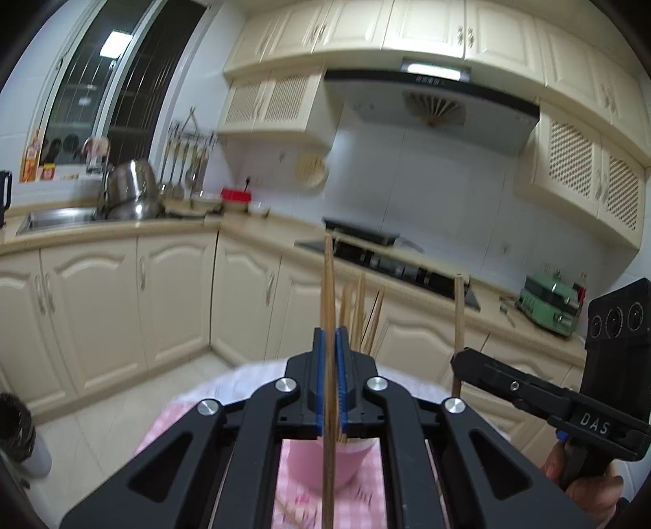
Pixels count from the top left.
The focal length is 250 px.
Length of the straight line joining pixel (230, 377) and the stove at (391, 264)? No need to be exact. Spell it out.
Answer: Seventy-three centimetres
Compare the depth of the pink cup at (306, 462) and the stove at (391, 264). Which is farther?
Answer: The stove
So how far away from us is pixel (446, 259) in this picture? No need to be exact. Spell it out.
Answer: One hundred twenty-two centimetres
How far back from the lens is the table at (261, 370)? No need to be exact. Spell it out.
Answer: Thirty-nine centimetres
depth from camera for pixel (445, 108)
No need to be exact. Spell it out.
Answer: Eighty-three centimetres
Please tell me the depth of pixel (242, 73) as seen from the camera. No need to be exact. Spell it out.
Answer: One hundred twenty centimetres
Depth to pixel (527, 300), please. No need to be exact. Spell it out.
Answer: Eighty-two centimetres
Tell me if pixel (457, 116) is nearer to the camera than 200 centimetres.
Answer: Yes
